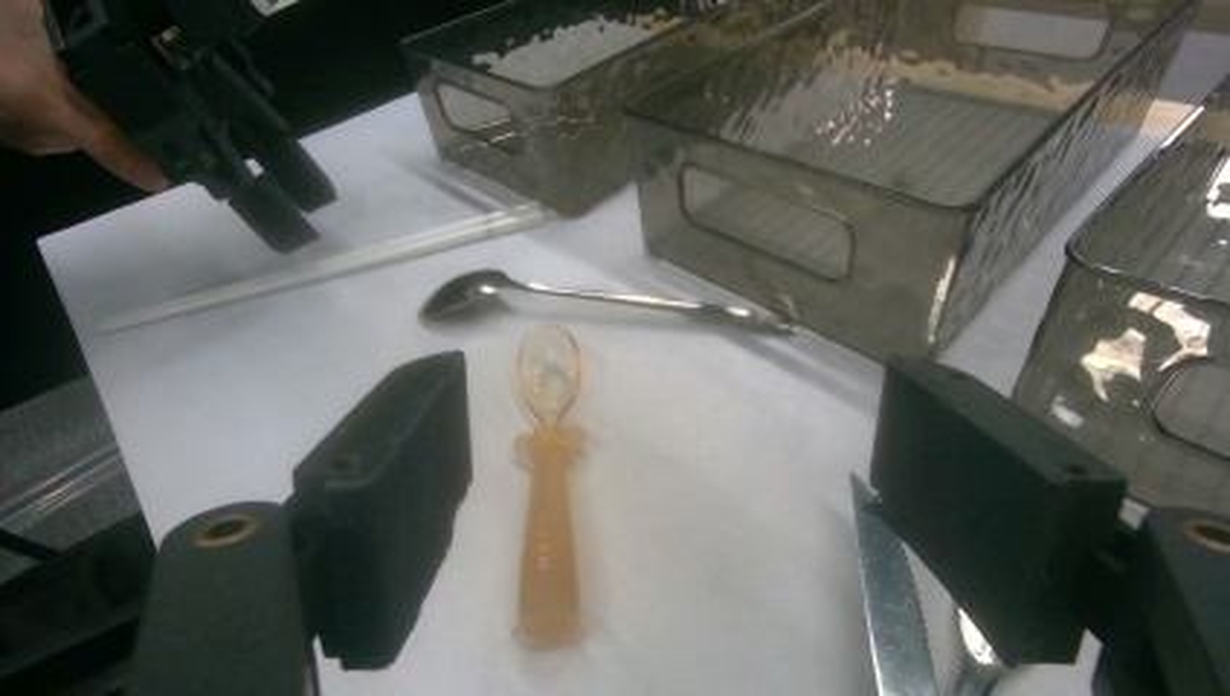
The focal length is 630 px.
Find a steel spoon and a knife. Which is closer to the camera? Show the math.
Steel spoon: at (477, 285), depth ≈ 32.0 cm
Knife: at (889, 593), depth ≈ 17.3 cm
Comparison: 17.3 < 32.0
Closer: knife
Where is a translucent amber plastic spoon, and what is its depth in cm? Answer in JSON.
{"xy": [549, 363], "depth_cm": 27.8}
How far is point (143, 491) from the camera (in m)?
0.254
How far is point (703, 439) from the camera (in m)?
0.238
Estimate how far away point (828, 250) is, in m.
0.308
